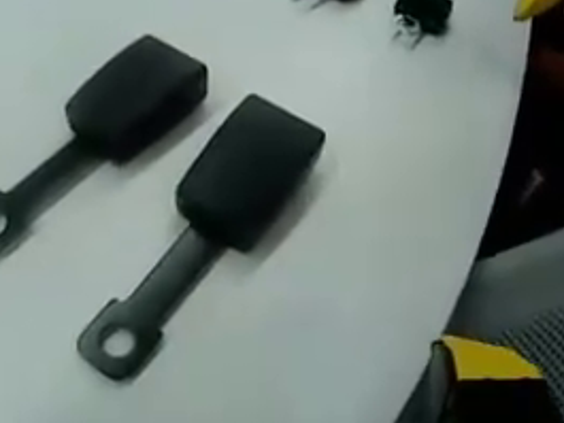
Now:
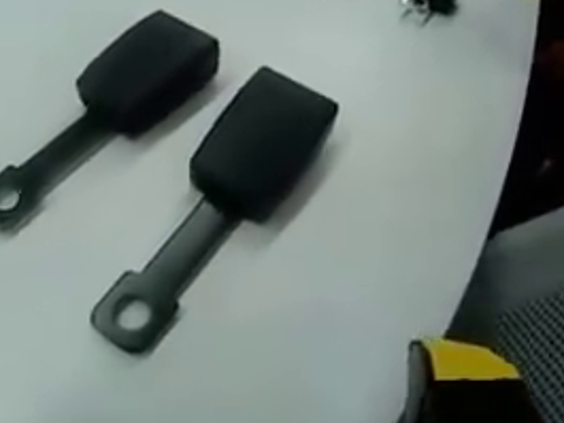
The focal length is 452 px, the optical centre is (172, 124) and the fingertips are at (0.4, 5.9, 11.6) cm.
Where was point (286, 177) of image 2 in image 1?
[272, 205]
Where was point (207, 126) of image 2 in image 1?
[194, 153]
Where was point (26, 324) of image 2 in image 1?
[11, 348]
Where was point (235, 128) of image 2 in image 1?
[222, 156]
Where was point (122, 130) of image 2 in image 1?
[110, 156]
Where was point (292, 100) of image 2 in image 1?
[279, 128]
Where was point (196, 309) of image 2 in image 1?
[181, 335]
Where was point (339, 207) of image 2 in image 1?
[324, 235]
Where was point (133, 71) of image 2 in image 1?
[121, 98]
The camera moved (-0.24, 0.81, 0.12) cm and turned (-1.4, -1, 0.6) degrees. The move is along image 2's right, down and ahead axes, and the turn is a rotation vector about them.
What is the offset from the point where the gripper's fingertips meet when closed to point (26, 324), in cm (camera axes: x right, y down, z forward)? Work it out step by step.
In image 1: (11, 348)
Lens distortion: too large to triangulate
Depth by eye ≈ 18.1 cm
Right of the camera ≈ -6.5 cm
Down from the camera ≈ 8.9 cm
From the fingertips = (right, down, depth) − fingertips = (-6.5, 8.9, 18.1) − (0.4, 5.9, 11.6) = (-6.9, 3.0, 6.5) cm
Is that point where the fingertips would close? no
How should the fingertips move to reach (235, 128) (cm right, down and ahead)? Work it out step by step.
In image 1: (222, 156)
Lens distortion: small
Without the rotation = (222, 156) rotated by (1.4, 1, -0.6) degrees = (230, 144)
Disparity in y = 144 − 128 = 16 px
Pixels from centre = 144 − 124 = 20 px
Depth = (focal length × move down − pixels from centre × move ahead) / disparity = (452 × 0.81 − 20 × 0.12) / 16 = (366.12 − 2.4) / 16 = 363.72 / 16 = 22.7 cm
Right of the camera = (x − centre x) × depth / focal length = (235 − 172) × 22.7 / 452 = 3.2 cm
Down from the camera = (y − centre y) × depth / focal length = (128 − 124) × 22.7 / 452 = 0.2 cm
From the fingertips = (right, down, depth) − fingertips = (3.2, 0.2, 22.7) − (0.4, 5.9, 11.6) = (2.8, -5.7, 11.1) cm
Is that point where the fingertips would close? no
